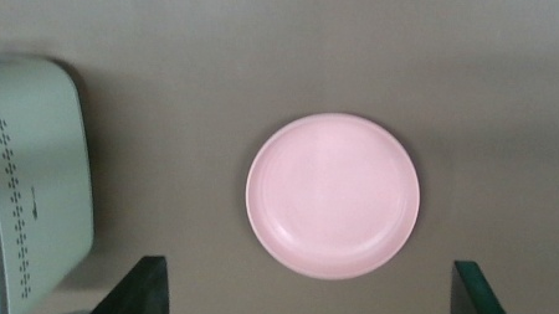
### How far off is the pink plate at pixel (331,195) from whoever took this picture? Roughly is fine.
57 cm

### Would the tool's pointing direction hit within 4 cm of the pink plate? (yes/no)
no

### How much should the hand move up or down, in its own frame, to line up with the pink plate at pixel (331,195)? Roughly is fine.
down: 8 cm

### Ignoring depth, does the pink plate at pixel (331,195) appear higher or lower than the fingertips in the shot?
higher

